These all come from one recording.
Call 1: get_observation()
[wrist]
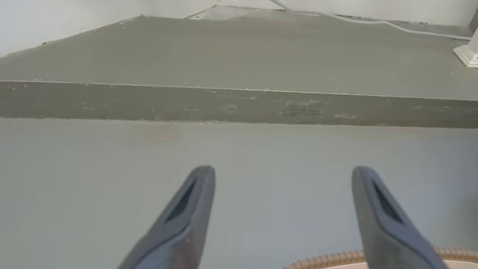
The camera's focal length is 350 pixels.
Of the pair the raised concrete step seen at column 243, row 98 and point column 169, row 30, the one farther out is point column 169, row 30.
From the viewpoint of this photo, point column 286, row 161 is 59.7 cm away.
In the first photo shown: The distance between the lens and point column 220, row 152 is 60.3 cm.
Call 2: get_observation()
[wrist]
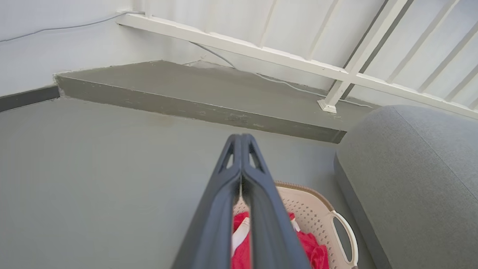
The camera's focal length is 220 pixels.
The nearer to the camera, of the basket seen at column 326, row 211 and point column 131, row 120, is the basket seen at column 326, row 211.
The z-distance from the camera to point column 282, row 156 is 78.3 cm.
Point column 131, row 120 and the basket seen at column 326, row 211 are 61.8 cm apart.
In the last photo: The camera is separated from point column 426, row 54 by 93.9 cm.
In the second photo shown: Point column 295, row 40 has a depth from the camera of 100.5 cm.
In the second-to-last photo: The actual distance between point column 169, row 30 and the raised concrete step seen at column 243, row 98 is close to 25.3 cm.
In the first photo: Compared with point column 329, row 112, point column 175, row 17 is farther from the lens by 21.7 cm.
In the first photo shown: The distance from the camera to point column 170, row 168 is 57.1 cm.
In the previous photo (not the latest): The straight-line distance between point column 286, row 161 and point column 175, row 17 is 48.6 cm.
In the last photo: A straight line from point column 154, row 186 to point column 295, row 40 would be 87.4 cm long.
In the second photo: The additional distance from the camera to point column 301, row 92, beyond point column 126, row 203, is 55.2 cm.
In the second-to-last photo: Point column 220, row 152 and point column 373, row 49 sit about 42.7 cm from each other.
